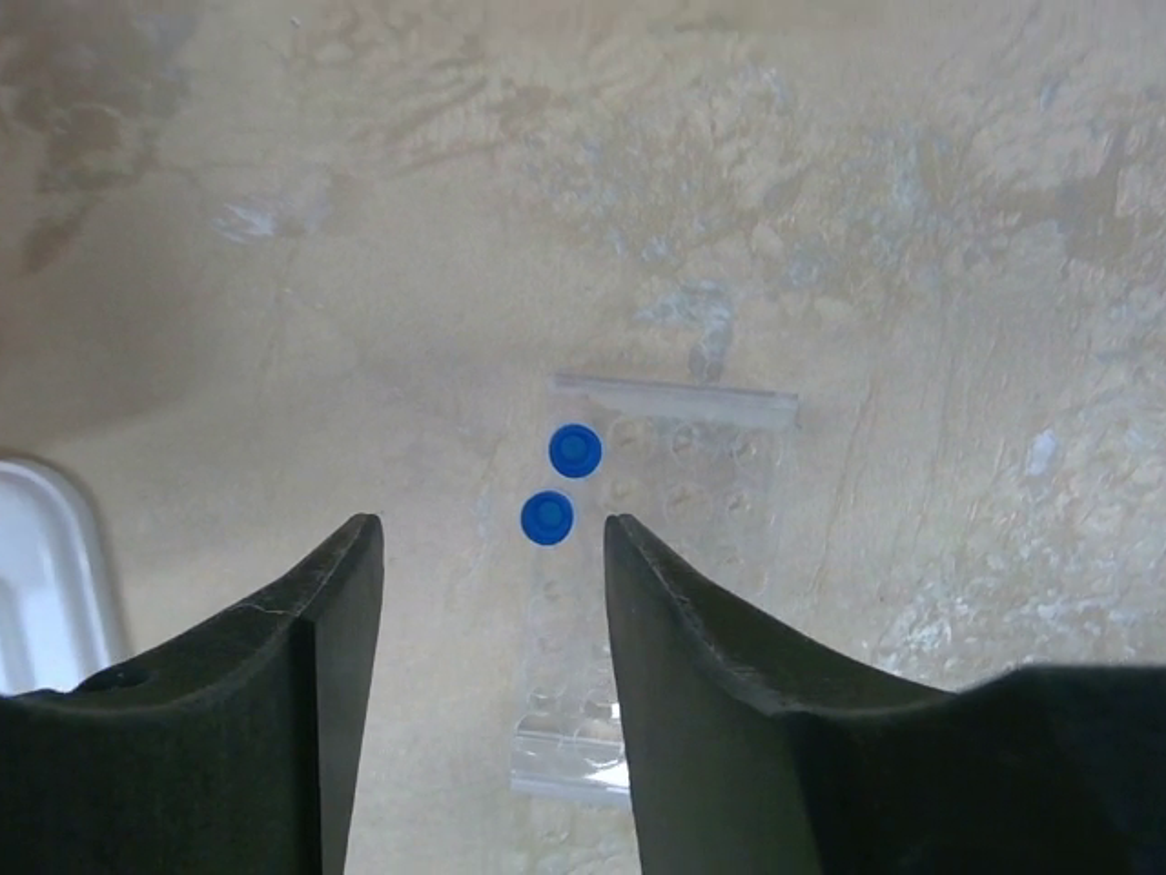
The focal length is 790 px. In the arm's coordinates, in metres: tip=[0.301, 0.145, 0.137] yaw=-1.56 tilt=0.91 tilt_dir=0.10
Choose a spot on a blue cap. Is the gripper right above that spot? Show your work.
Blue cap: pixel (547, 509)
Spot straight below the gripper: (535, 497)
Error right in the image: about 0.004 m
Error up in the image: about -0.004 m
Image right, in the arm's axes = (cos(yaw), sin(yaw)) = (cos(-1.56), sin(-1.56)) = (0.011, -1.000)
Image up, in the arm's axes = (-sin(yaw), cos(yaw)) = (1.000, 0.011)
Move = error right * image right + error up * image up = 0.004 * (0.011, -1.000) + (-0.004) * (1.000, 0.011) = (-0.004, -0.004) m
Target = tip + move = (0.301, 0.145) + (-0.004, -0.004) = (0.297, 0.141) m
Length of the move = sqrt((-0.004)^2 + (-0.004)^2) = 0.006 m
Lined up (within 0.02 m)? 0.006 < 0.02, so yes
